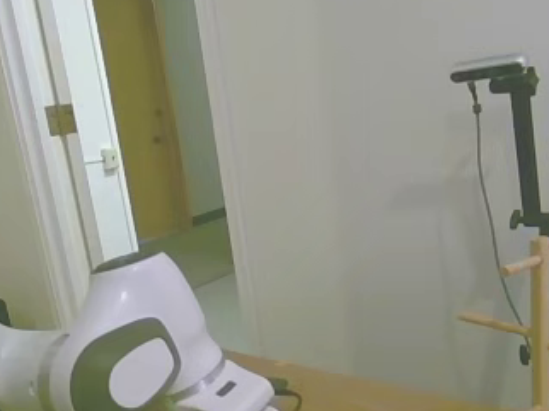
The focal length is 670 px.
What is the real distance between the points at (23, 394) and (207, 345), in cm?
17.0
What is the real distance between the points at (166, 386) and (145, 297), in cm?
8.1
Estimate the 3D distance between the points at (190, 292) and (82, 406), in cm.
15.2
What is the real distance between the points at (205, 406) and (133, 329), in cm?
10.6
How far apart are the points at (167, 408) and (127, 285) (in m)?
0.13
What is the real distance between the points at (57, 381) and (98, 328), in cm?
5.4
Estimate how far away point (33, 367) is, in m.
0.58
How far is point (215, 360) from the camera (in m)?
0.65
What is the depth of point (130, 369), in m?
0.56
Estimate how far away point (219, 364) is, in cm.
64.8
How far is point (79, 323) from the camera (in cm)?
57.6
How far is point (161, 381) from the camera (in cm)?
57.5
